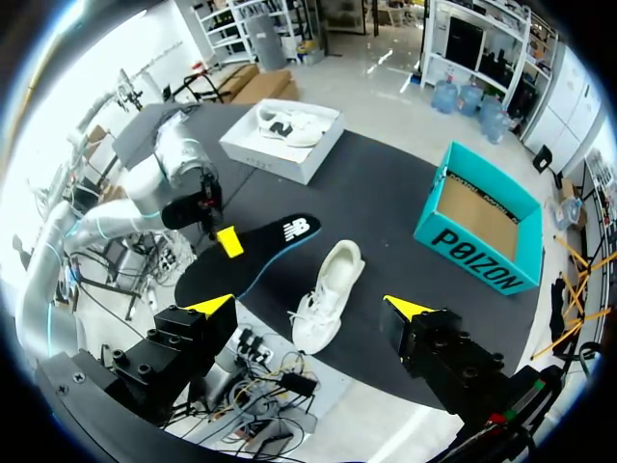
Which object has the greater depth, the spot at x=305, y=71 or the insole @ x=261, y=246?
The more distant is the spot at x=305, y=71.
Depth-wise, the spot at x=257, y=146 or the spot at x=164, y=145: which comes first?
I'd say the spot at x=164, y=145.
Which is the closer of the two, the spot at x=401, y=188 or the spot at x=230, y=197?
The spot at x=401, y=188 is nearer.
